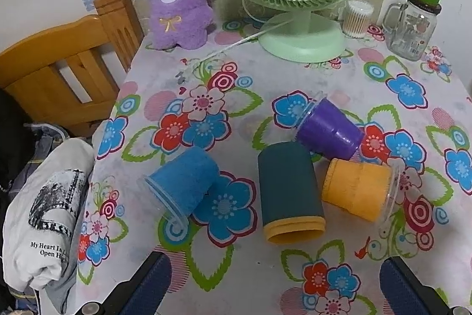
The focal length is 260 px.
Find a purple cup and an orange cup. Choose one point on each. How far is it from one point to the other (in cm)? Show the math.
Purple cup: pixel (326, 132), depth ≈ 30.6 cm
Orange cup: pixel (362, 188), depth ≈ 27.0 cm
Gap in the image plane ≈ 7.3 cm
Depth gap = 30.6 - 27.0 = 3.6 cm
Total distance = √(gap in the image plane² + depth gap²) = √(7.3² + 3.6²) = 8.1 cm
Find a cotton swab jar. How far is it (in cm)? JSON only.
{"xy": [357, 11], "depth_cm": 42.7}
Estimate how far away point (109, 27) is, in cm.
41.9
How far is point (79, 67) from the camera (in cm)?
50.3
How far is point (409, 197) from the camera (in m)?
0.33
